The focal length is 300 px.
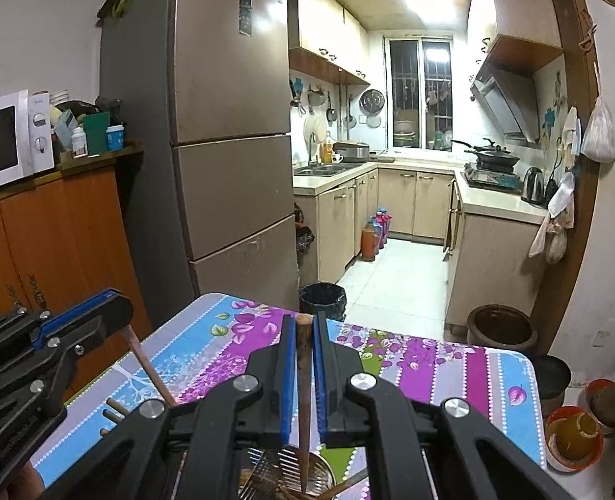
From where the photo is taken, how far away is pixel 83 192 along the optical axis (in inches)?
27.84

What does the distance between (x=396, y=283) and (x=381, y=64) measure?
7.821 feet

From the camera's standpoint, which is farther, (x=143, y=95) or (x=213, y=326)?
(x=143, y=95)

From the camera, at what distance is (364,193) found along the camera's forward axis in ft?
8.270

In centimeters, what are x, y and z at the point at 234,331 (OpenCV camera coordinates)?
(-15.1, 16.9, 59.7)

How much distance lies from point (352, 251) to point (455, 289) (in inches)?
41.54

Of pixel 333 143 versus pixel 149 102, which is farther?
pixel 333 143

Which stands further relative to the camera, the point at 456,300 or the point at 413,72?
the point at 413,72

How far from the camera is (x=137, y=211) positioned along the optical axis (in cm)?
95.3

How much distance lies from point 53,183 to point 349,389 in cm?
93.0

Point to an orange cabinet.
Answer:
(33, 252)

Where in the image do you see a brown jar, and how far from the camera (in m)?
[502, 328], 1.299 m

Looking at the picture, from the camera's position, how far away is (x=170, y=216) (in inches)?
33.65

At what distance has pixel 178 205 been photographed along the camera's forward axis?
815 mm

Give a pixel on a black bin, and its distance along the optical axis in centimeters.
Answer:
(323,301), 169.8 centimeters

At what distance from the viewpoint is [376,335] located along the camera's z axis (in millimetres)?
573

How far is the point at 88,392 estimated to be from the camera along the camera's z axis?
40.3 centimetres

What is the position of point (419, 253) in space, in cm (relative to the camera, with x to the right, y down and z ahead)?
(105.6, 3.3, 271.2)

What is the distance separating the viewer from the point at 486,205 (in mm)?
1282

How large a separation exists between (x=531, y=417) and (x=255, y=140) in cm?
108.0
